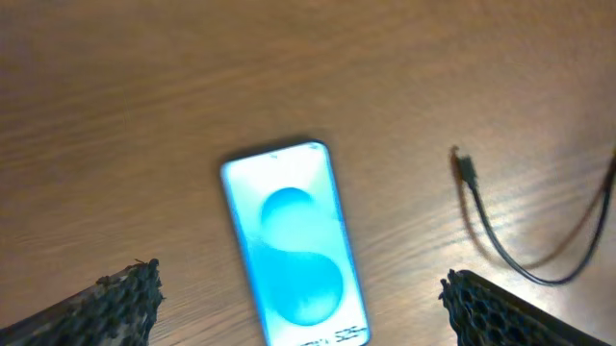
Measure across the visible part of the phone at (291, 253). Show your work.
Physical span ≈ 7.7 cm
Opposite edges: (244, 264), (347, 240)
Span in the image = √((347 - 244)² + (264 - 240)²) = 106 px
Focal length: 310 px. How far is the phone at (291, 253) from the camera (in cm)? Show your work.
Depth = focal length · physical span / span in the image = 310 · 7.7 / 106 = 22.5 cm
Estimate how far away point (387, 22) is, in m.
0.237
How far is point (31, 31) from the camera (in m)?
0.203
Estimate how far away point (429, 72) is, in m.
0.243
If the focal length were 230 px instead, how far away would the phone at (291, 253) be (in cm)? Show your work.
Depth = focal length · physical span / span in the image = 230 · 7.7 / 106 = 16.7 cm
